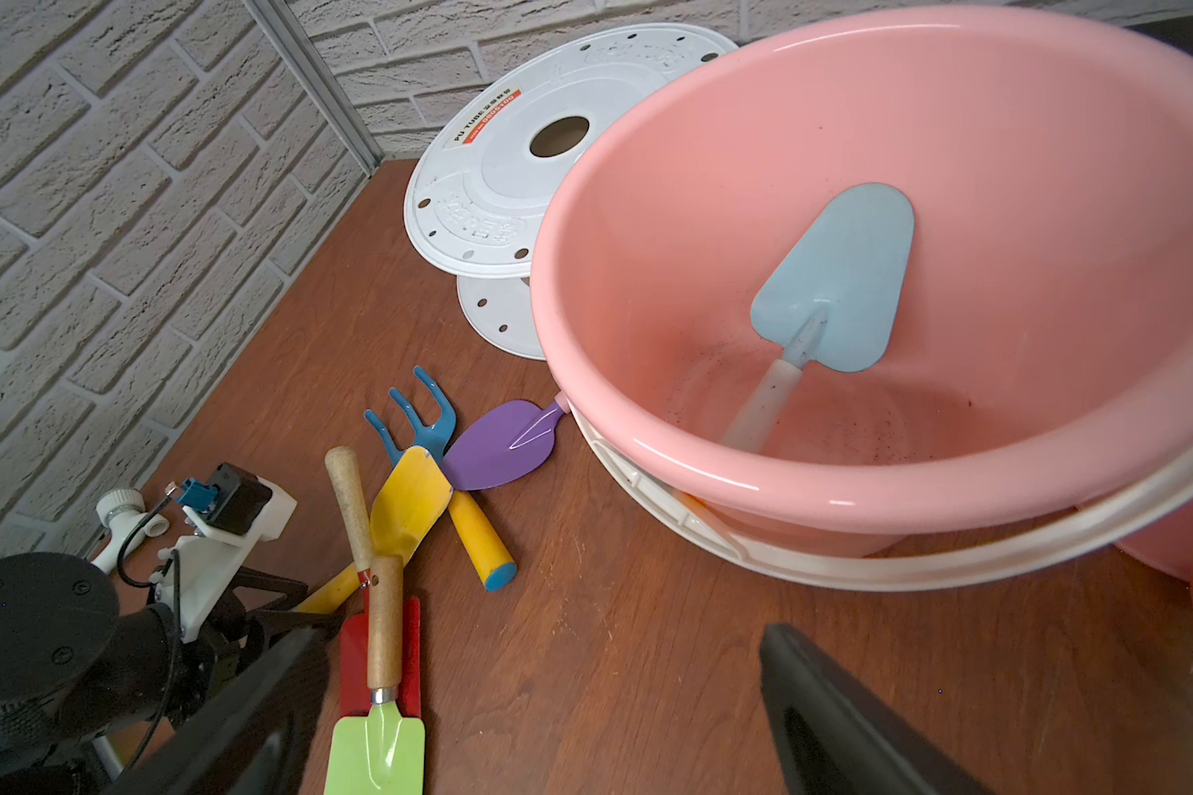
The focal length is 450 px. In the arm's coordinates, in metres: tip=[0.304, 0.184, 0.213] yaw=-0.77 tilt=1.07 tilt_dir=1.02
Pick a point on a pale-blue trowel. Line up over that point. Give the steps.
Pale-blue trowel: pixel (835, 279)
Where the gripper would land: (679, 686)
Gap right in the picture ≈ 0.121 m
Gap up in the picture ≈ 0.176 m
Picture right, in the arm's axes = (cos(yaw), sin(yaw)) = (cos(-0.77), sin(-0.77)) = (0.718, -0.696)
Picture up, in the arm's axes = (-sin(yaw), cos(yaw)) = (0.696, 0.718)
Move = gap right × picture right + gap up × picture up = 0.121 × (0.718, -0.696) + 0.176 × (0.696, 0.718) = (0.209, 0.042) m
New position = tip + move = (0.304, 0.184) + (0.209, 0.042) = (0.513, 0.226) m
Length of the move = √(0.209² + 0.042²) = 0.213 m
Lined up already (within 0.02 m)? 0.213 ≥ 0.02, so no
